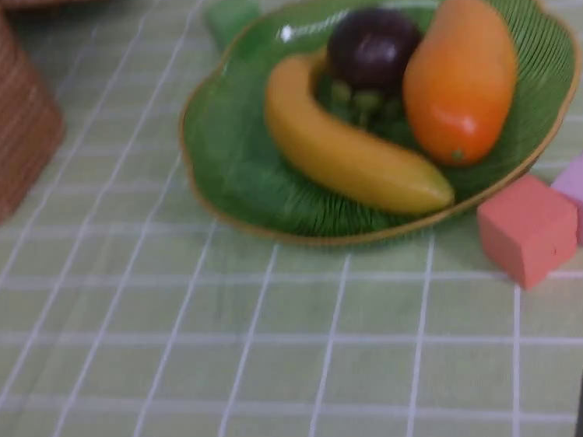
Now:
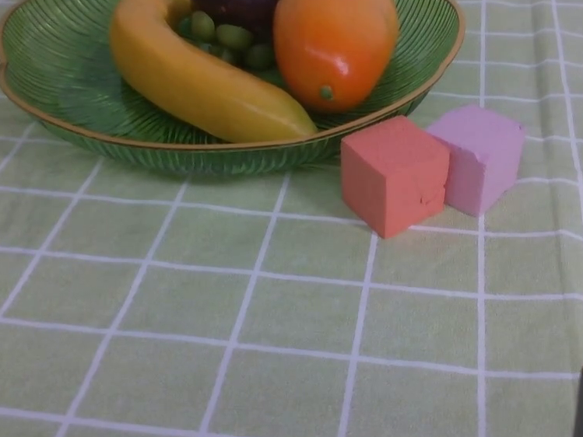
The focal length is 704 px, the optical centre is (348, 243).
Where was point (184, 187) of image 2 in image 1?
[348, 257]
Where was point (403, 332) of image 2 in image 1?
[555, 385]
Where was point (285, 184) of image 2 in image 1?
[431, 243]
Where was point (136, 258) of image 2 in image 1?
[322, 335]
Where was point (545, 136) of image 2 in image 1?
out of view
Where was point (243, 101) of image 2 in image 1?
[385, 180]
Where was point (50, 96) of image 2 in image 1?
[225, 188]
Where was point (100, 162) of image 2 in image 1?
[277, 242]
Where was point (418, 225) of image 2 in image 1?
[556, 271]
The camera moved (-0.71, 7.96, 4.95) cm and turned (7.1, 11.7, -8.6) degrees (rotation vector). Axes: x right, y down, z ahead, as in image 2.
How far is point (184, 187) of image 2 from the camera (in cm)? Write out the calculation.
In image 1: (348, 257)
Lens distortion: small
With the camera's turn undone = (348, 257) rotated by (-7.1, -11.7, 8.6) degrees = (193, 335)
Disparity in y = 335 - 187 = 148 px
Pixels from centre = 335 - 243 = 92 px
Depth = (focal length × move down - pixels from centre × move ahead) / disparity = (704 × 7.96 - 92 × 4.95) / 148 = (5603.84 - 455.4) / 148 = 5148.44 / 148 = 34.8 cm
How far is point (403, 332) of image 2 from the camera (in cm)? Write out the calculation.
In image 1: (555, 385)
Lens distortion: small
With the camera's turn undone = (555, 385) rotated by (-7.1, -11.7, 8.6) degrees = (381, 491)
Disparity in y = 491 - 332 = 159 px
Pixels from centre = 491 - 243 = 248 px
Depth = (focal length × move down - pixels from centre × move ahead) / disparity = (704 × 7.96 - 248 × 4.95) / 159 = (5603.84 - 1227.6) / 159 = 4376.24 / 159 = 27.5 cm
